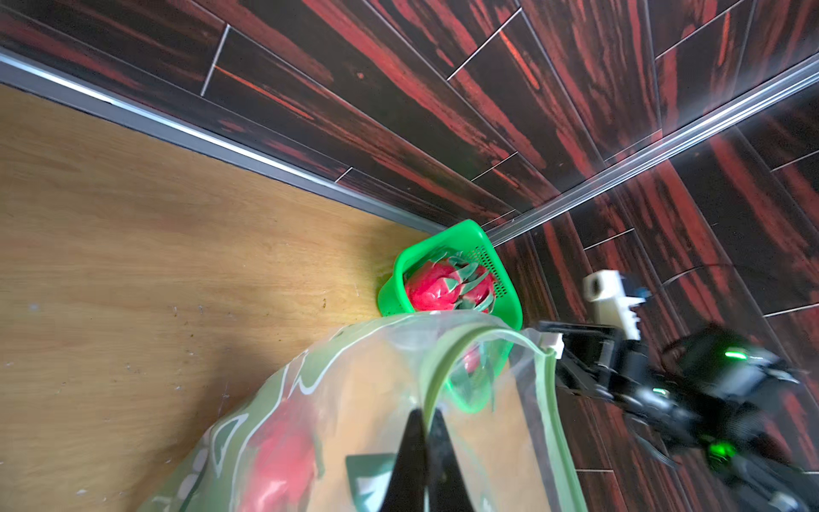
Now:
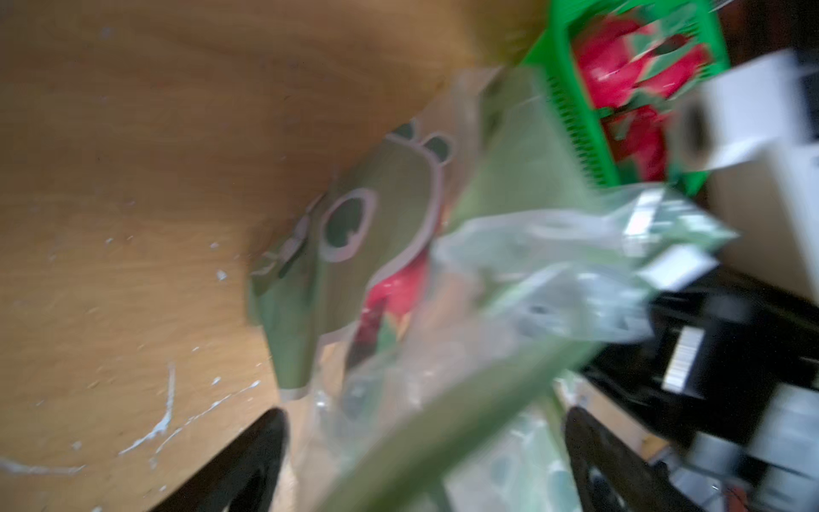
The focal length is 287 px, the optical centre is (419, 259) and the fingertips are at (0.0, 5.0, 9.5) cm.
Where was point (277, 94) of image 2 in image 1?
[183, 334]
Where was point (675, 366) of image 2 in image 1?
out of view
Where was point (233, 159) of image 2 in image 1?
[128, 397]
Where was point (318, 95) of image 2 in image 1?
[220, 328]
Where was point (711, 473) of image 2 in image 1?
out of view
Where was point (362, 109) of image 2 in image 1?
[258, 333]
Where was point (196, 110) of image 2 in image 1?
[101, 359]
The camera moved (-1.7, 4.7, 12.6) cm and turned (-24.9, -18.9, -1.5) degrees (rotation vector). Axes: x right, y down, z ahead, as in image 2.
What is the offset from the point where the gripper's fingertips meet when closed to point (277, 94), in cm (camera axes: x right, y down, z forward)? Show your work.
Same point in image 1: (183, 334)
Lens distortion: small, but non-square pixels can throw off triangulation
Depth ≈ 23.5 cm
Right of the camera ≈ -11.7 cm
Down from the camera ≈ -12.6 cm
From the fingertips = (right, down, depth) − fingertips = (-11.7, -12.6, 23.5) − (0.0, 5.0, 9.5) = (-11.7, -17.6, 14.0) cm
Would the fingertips close on that exact spot? no
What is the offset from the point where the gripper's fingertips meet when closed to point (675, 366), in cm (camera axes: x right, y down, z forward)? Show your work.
Same point in image 1: out of view, so can't triangulate
Depth ≈ 10.6 cm
Right of the camera ≈ 9.5 cm
Down from the camera ≈ 3.7 cm
From the fingertips = (right, down, depth) − fingertips = (9.5, 3.7, 10.6) − (0.0, 5.0, 9.5) = (9.5, -1.3, 1.1) cm
Would the fingertips close on that exact spot? no
